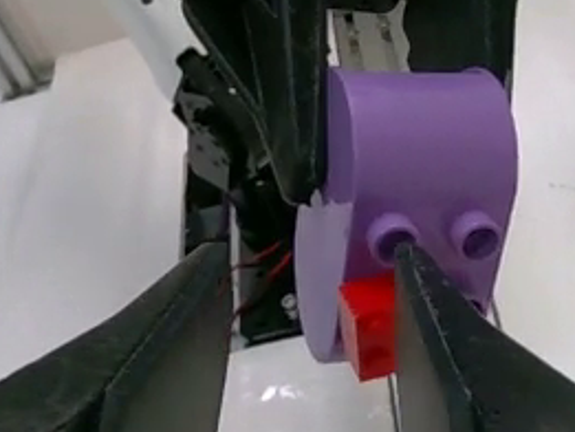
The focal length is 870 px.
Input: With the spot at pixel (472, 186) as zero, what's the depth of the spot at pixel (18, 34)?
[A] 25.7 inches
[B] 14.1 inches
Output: A
